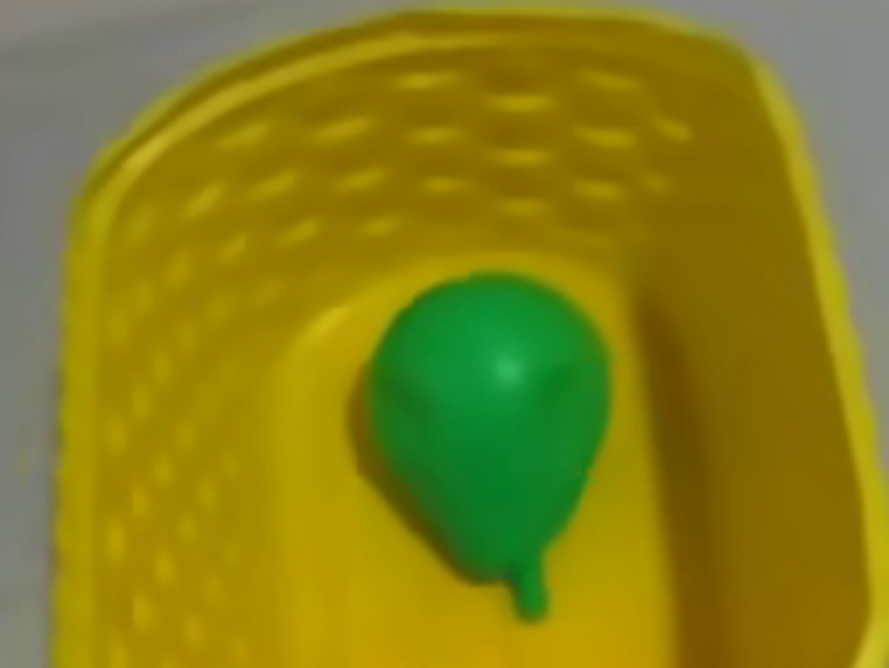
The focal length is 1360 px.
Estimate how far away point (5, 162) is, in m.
0.499
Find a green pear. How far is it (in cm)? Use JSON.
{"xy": [491, 414], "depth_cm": 37.2}
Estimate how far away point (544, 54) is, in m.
0.374
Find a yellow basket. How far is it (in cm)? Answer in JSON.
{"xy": [834, 400], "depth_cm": 30.7}
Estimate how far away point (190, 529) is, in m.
0.378
